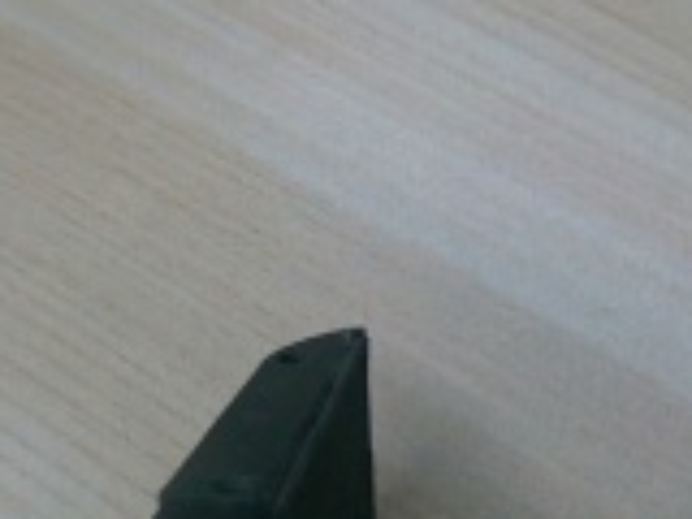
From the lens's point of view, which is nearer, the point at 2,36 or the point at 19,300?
the point at 19,300

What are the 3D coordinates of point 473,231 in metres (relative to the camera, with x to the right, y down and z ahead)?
(0.017, -0.004, 0.125)

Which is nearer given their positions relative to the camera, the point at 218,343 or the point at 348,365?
the point at 348,365

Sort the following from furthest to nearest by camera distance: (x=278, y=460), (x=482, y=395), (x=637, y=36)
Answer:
(x=637, y=36) > (x=482, y=395) > (x=278, y=460)

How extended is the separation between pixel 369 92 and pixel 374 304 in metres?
0.03

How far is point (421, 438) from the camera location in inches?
4.44

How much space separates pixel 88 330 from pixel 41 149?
31 mm

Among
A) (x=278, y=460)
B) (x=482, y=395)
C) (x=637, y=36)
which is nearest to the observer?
(x=278, y=460)

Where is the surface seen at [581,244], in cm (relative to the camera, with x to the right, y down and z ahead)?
(3.1, -0.2, 12.1)

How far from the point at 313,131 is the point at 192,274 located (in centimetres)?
2.7

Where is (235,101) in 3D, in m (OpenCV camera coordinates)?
(-0.015, -0.022, 0.143)

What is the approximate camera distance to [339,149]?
135mm

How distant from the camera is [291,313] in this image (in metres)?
0.12

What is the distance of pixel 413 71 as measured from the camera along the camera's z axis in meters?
0.14

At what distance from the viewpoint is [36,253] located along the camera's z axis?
0.14 meters

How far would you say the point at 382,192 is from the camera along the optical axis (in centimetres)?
13.1

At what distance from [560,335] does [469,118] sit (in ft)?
0.12

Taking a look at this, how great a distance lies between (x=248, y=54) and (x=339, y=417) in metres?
0.08

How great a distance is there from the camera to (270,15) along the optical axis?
0.15m

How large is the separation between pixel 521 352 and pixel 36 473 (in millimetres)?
60

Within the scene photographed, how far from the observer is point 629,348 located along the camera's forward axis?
0.11 m

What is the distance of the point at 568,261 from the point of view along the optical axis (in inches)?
4.74
